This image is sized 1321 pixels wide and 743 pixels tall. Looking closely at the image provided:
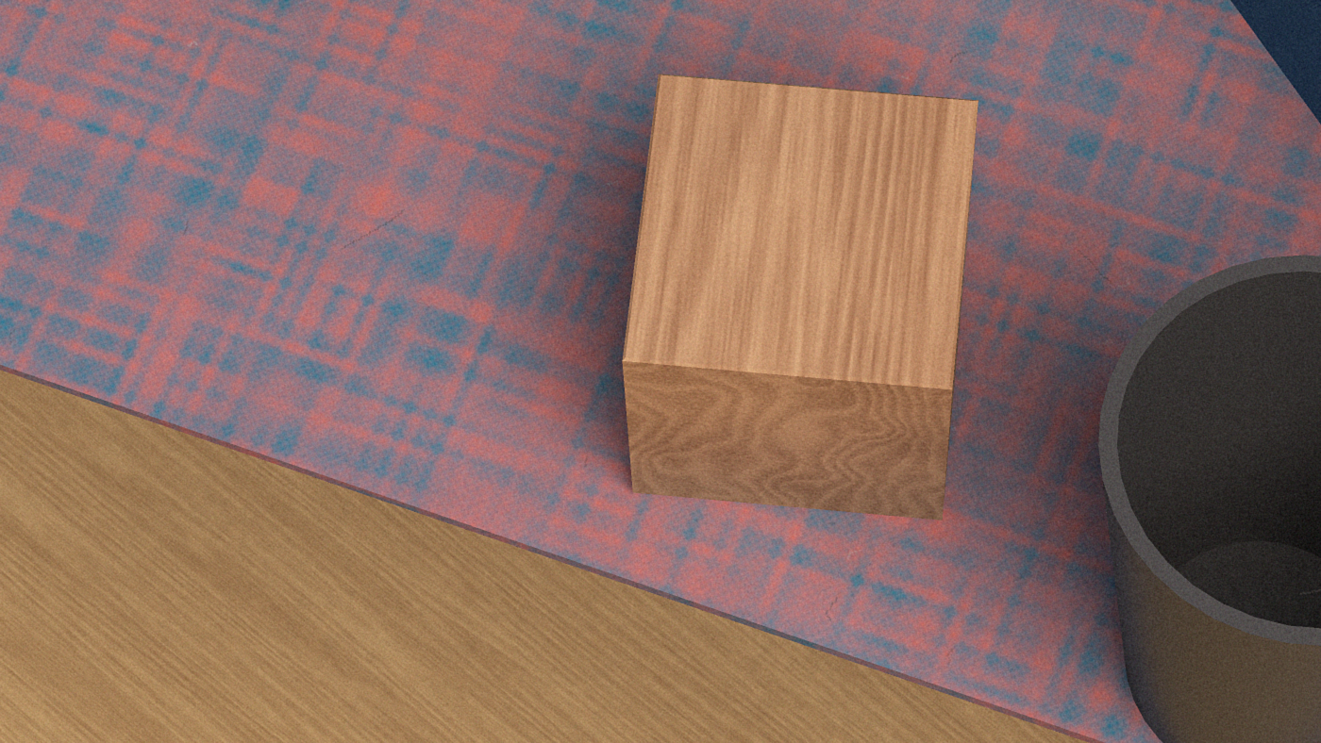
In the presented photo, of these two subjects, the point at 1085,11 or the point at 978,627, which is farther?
the point at 1085,11

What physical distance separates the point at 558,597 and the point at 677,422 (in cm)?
81.1

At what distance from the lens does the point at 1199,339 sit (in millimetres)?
736

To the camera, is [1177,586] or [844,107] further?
[844,107]

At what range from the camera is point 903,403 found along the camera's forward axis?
765mm

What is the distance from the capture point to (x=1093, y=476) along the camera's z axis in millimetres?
812

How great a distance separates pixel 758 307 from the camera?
765 millimetres

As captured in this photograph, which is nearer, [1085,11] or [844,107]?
[844,107]

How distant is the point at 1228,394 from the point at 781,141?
9.1 centimetres

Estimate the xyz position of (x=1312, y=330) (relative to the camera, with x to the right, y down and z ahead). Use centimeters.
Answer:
(10.9, -0.7, 74.1)

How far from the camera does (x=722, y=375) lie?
76.3cm

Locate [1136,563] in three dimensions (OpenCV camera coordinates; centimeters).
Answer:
(7.7, 3.1, 71.1)

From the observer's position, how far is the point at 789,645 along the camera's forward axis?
1579 mm

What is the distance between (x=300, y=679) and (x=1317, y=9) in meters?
0.822

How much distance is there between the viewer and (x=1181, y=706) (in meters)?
0.758

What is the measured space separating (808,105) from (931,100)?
22 millimetres

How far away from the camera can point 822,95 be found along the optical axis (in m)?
0.783
